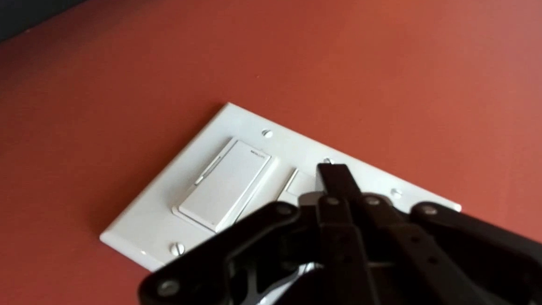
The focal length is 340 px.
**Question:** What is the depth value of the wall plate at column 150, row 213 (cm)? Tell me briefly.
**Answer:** In camera coordinates, the wall plate at column 150, row 213 has a depth of 18.3 cm.

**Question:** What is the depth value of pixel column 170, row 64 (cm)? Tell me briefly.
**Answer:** In camera coordinates, pixel column 170, row 64 has a depth of 26.9 cm.

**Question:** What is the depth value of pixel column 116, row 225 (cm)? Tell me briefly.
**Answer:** In camera coordinates, pixel column 116, row 225 has a depth of 17.7 cm.

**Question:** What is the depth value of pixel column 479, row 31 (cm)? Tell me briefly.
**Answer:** In camera coordinates, pixel column 479, row 31 has a depth of 34.9 cm.

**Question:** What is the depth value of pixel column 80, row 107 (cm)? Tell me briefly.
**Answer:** In camera coordinates, pixel column 80, row 107 has a depth of 23.2 cm.

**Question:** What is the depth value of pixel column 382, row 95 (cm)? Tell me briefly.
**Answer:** In camera coordinates, pixel column 382, row 95 has a depth of 27.4 cm.

